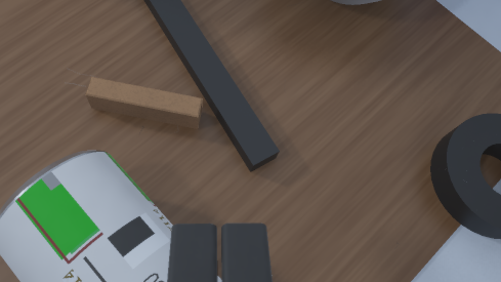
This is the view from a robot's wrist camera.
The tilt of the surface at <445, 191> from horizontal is 90°.
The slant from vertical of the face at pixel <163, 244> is 46°.
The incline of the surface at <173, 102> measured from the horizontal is 0°.
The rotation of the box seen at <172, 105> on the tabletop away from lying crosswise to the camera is 9°.
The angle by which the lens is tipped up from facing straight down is 22°.
